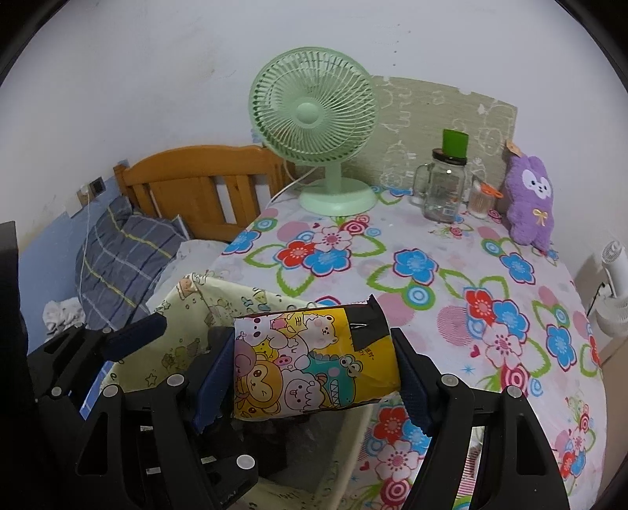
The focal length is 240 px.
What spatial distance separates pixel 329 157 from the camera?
38.5cm

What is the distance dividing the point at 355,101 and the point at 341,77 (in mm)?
44

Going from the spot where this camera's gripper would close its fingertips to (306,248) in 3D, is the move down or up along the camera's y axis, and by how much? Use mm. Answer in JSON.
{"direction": "up", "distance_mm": 70}

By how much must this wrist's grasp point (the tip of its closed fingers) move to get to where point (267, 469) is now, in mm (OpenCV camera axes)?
(-37, 125, 13)

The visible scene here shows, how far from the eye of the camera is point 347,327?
105 millimetres

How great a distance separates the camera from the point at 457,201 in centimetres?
39.5

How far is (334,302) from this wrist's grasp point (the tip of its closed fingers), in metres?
0.184

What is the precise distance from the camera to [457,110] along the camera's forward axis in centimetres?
37.9

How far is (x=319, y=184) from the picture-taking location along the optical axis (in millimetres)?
540

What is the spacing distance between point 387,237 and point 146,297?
2.418 ft

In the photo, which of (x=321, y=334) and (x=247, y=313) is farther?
(x=247, y=313)

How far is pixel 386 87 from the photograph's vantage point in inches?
16.08

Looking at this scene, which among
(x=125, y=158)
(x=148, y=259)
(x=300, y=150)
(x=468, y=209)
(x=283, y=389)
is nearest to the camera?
(x=283, y=389)

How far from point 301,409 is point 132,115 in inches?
45.04

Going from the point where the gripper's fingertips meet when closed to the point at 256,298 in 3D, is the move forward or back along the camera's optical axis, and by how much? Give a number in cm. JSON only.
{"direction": "forward", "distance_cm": 7.0}

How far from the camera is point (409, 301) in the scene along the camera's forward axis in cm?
30.0

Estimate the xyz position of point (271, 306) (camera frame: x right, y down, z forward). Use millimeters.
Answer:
(-34, 32, 199)

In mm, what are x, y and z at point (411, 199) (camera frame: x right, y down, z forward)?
(233, -164, 518)

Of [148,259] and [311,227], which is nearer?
[311,227]

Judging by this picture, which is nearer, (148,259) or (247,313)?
(247,313)

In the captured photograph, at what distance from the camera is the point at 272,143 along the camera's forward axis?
0.382m

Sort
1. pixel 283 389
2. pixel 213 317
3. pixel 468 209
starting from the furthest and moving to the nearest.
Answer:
pixel 468 209, pixel 213 317, pixel 283 389

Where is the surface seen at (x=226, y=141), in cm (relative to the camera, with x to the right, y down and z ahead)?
(-25.7, -38.5, 62.3)

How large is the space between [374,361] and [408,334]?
0.648 ft

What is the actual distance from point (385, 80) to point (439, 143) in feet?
0.626

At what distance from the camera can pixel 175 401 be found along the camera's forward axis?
0.061 metres

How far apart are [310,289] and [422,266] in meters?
0.177
